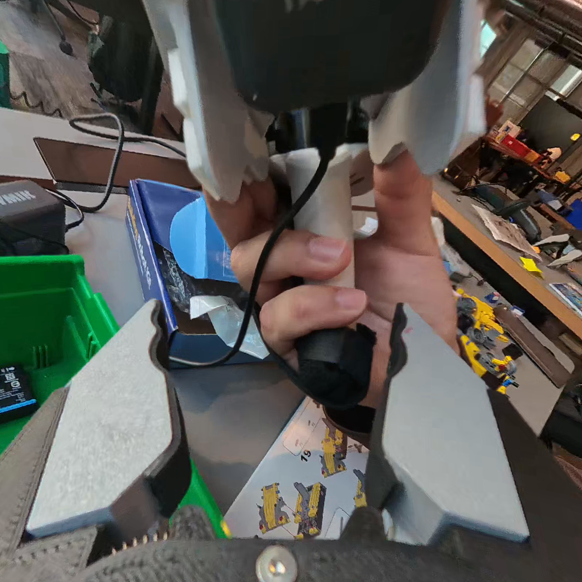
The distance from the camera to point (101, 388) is 8 cm.
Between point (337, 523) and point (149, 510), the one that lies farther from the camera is point (337, 523).
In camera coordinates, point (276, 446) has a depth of 30 cm.
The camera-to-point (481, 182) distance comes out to 152 cm.
